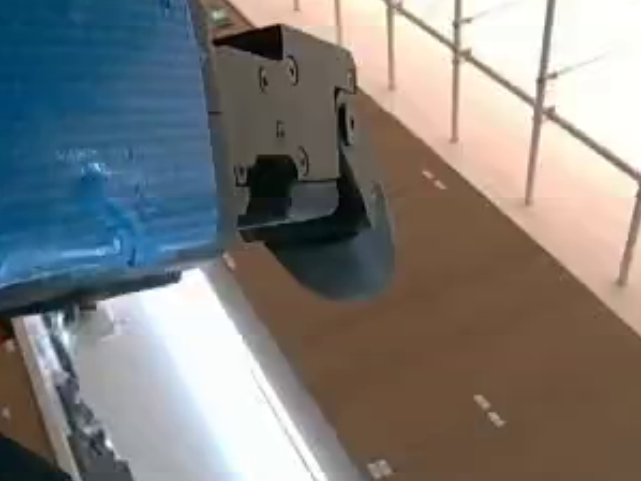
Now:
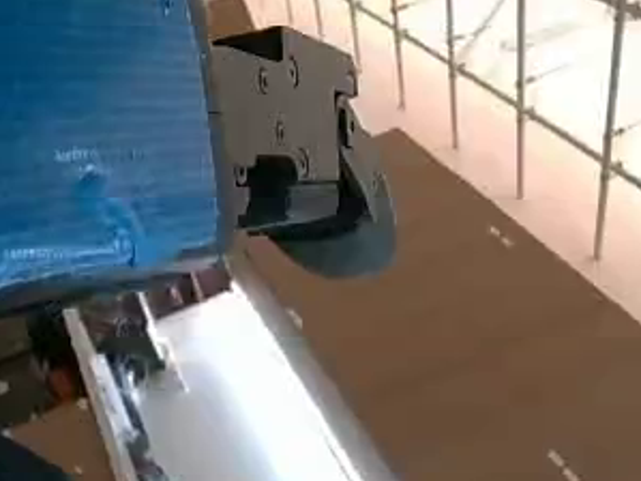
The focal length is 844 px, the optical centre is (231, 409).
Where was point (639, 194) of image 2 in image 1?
[570, 139]
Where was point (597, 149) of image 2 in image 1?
[530, 93]
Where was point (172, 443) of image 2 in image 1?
[103, 386]
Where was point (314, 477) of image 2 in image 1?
[245, 420]
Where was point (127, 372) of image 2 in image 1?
[57, 314]
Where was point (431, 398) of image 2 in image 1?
[362, 341]
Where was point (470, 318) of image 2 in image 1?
[402, 261]
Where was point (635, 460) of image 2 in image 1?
[557, 403]
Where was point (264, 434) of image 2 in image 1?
[196, 377]
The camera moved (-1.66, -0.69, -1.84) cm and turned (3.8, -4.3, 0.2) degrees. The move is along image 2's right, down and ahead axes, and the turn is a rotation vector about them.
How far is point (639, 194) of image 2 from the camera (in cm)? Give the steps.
Match in image 1: (570, 139)
Lens distortion: small
Corrected for the turn = (570, 139) rotated by (-3.8, 4.3, -0.2) degrees = (638, 190)
Parallax in y = 190 - 194 = -4 px, too small to triangulate
Depth ≈ 302.0 cm
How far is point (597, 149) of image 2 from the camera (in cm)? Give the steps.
Match in image 1: (530, 93)
Lens distortion: small
Corrected for the turn = (530, 93) rotated by (-3.8, 4.3, -0.2) degrees = (595, 146)
Parallax in y = 146 - 149 = -3 px, too small to triangulate
Depth ≈ 313.9 cm
